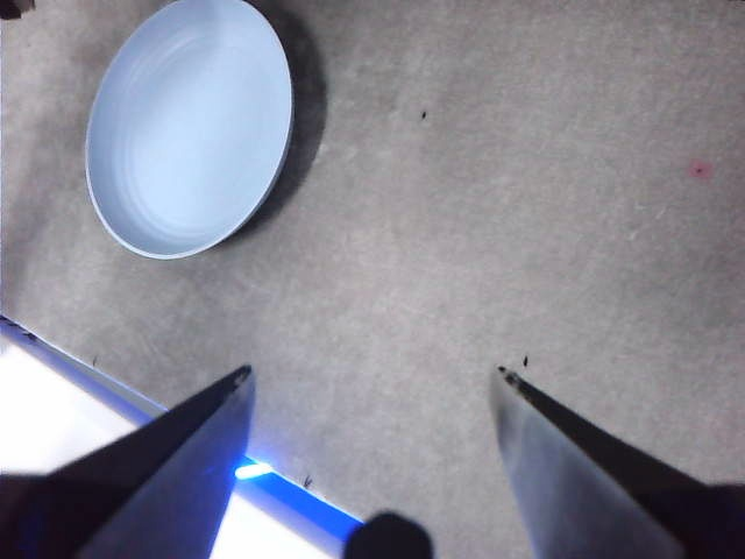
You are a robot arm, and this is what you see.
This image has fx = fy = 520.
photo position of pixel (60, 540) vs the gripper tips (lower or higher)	lower
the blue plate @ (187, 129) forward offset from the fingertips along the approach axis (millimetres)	325
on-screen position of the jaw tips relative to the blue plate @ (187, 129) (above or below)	below
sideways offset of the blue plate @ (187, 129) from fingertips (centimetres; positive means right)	-15
